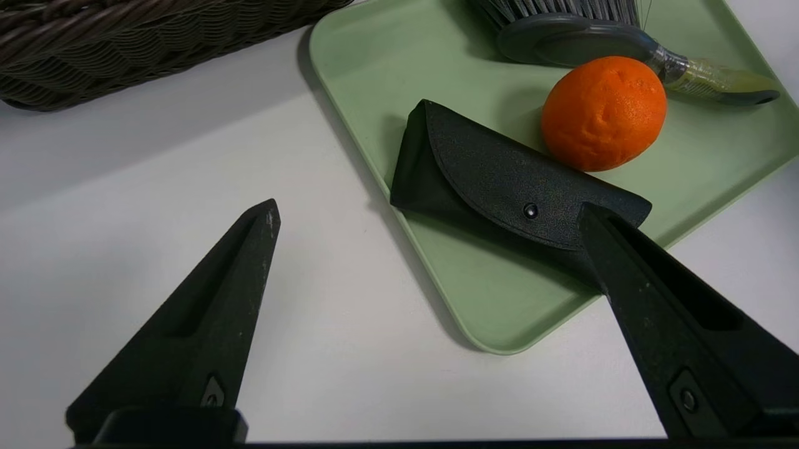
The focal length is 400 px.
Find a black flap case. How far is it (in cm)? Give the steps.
Location: (499, 181)
Endpoints: (493, 241), (535, 151)
Apparent span = √((535 - 493)² + (241 - 151)²) = 99 px
True span ≈ 6.4 cm
Depth = focal length · true span / apparent span = 400 · 6.4 / 99 = 25.9 cm
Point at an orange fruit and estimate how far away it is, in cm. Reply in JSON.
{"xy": [602, 113], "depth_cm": 24.6}
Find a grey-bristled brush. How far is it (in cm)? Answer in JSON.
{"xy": [561, 33], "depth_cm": 28.8}
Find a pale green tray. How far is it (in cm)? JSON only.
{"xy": [499, 300], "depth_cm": 27.3}
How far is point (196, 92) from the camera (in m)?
0.268
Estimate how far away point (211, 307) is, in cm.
8.2
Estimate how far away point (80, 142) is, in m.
0.247
